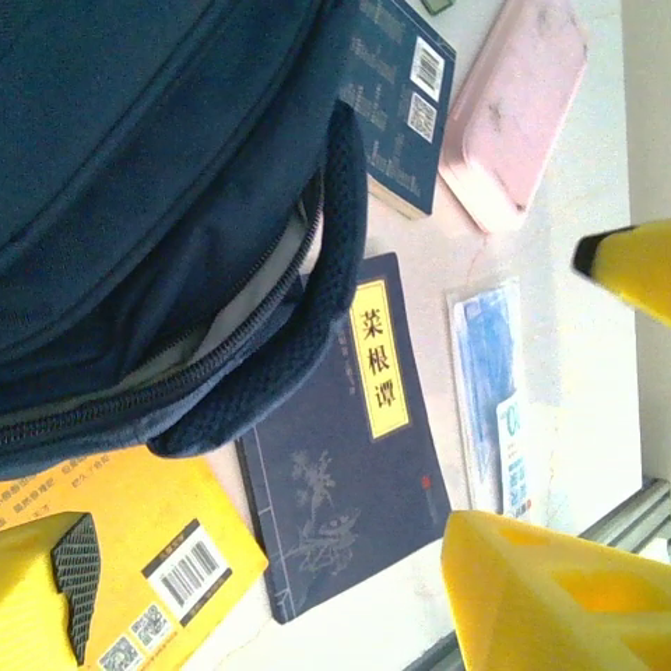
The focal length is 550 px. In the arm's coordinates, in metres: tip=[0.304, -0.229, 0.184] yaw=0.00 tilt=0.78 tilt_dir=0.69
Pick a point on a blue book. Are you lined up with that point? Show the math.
Blue book: at (351, 448)
Where the gripper would land if lowered vertically: (100, 462)
Error right in the picture ≈ 0.178 m
Error up in the picture ≈ -0.028 m, after correcting for the viewing angle (in raw pixels, the point is above the landing spot)
Picture right, in the arm's axes = (cos(yaw), sin(yaw)) = (cos(0.00), sin(0.00)) = (1.000, 0.000)
Picture up, in the arm's axes = (-sin(yaw), cos(yaw)) = (0.000, 1.000)
Move = error right · picture right + error up · picture up = 0.178 · (1.000, 0.000) + (-0.028) · (0.000, 1.000) = (0.178, -0.028) m
New position = tip + move = (0.304, -0.229) + (0.178, -0.028) = (0.482, -0.257) m
Distance to move = √(0.178² + (-0.028)²) = 0.180 m
Lined up (within 0.02 m)? 0.180 ≥ 0.02, so no
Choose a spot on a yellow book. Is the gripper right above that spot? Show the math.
Yellow book: at (141, 538)
Where the gripper would land if lowered vertically: (100, 462)
Error right in the picture ≈ 0.046 m
Error up in the picture ≈ -0.053 m
Picture right, in the arm's axes = (cos(yaw), sin(yaw)) = (cos(0.00), sin(0.00)) = (1.000, 0.000)
Picture up, in the arm's axes = (-sin(yaw), cos(yaw)) = (0.000, 1.000)
Move = error right · picture right + error up · picture up = 0.046 · (1.000, 0.000) + (-0.053) · (0.000, 1.000) = (0.046, -0.053) m
New position = tip + move = (0.304, -0.229) + (0.046, -0.053) = (0.350, -0.282) m
Distance to move = √(0.046² + (-0.053)²) = 0.070 m
Lined up (within 0.02 m)? 0.070 ≥ 0.02, so no
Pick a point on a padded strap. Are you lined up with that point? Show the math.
Padded strap: at (337, 266)
Where the gripper would land if lowered vertically: (100, 462)
Error right in the picture ≈ 0.081 m
Error up in the picture ≈ 0.060 m
Picture right, in the arm's axes = (cos(yaw), sin(yaw)) = (cos(0.00), sin(0.00)) = (1.000, 0.000)
Picture up, in the arm's axes = (-sin(yaw), cos(yaw)) = (0.000, 1.000)
Move = error right · picture right + error up · picture up = 0.081 · (1.000, 0.000) + 0.060 · (0.000, 1.000) = (0.081, 0.060) m
New position = tip + move = (0.304, -0.229) + (0.081, 0.060) = (0.385, -0.169) m
Distance to move = √(0.081² + 0.060²) = 0.101 m
Lined up (within 0.02 m)? 0.101 ≥ 0.02, so no
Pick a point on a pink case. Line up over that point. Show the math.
Pink case: at (512, 105)
Where the gripper would land if lowered vertically: (100, 462)
Error right in the picture ≈ 0.317 m
Error up in the picture ≈ 0.200 m
Picture right, in the arm's axes = (cos(yaw), sin(yaw)) = (cos(0.00), sin(0.00)) = (1.000, 0.000)
Picture up, in the arm's axes = (-sin(yaw), cos(yaw)) = (0.000, 1.000)
Move = error right · picture right + error up · picture up = 0.317 · (1.000, 0.000) + 0.200 · (0.000, 1.000) = (0.317, 0.200) m
New position = tip + move = (0.304, -0.229) + (0.317, 0.200) = (0.621, -0.029) m
Distance to move = √(0.317² + 0.200²) = 0.375 m
Already lined up (within 0.02 m)? 0.375 ≥ 0.02, so no
